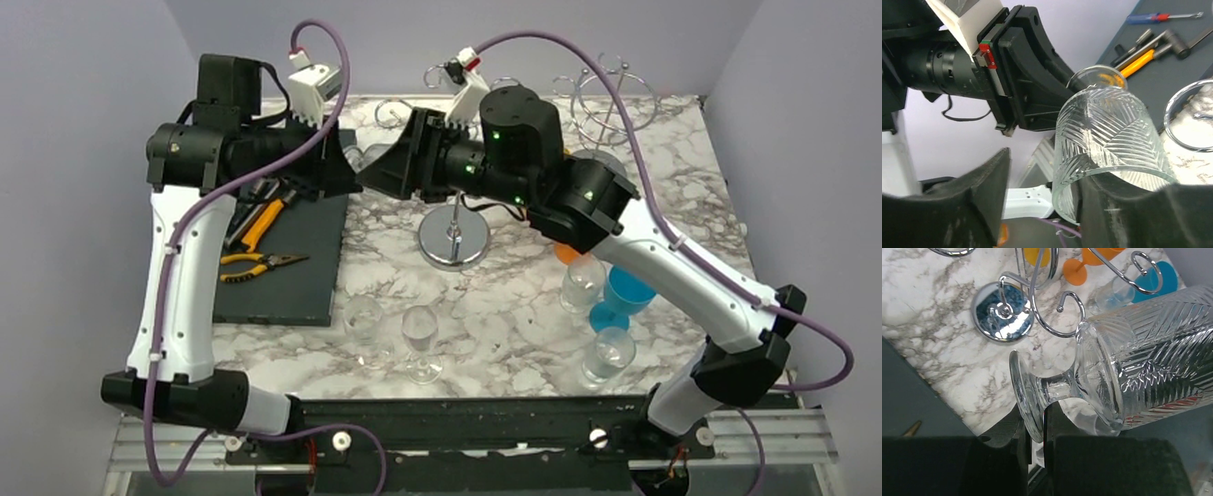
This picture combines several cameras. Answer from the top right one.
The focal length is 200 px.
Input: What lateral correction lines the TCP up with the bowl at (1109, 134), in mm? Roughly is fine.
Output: 38 mm right
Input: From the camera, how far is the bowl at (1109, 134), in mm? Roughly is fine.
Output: 107 mm
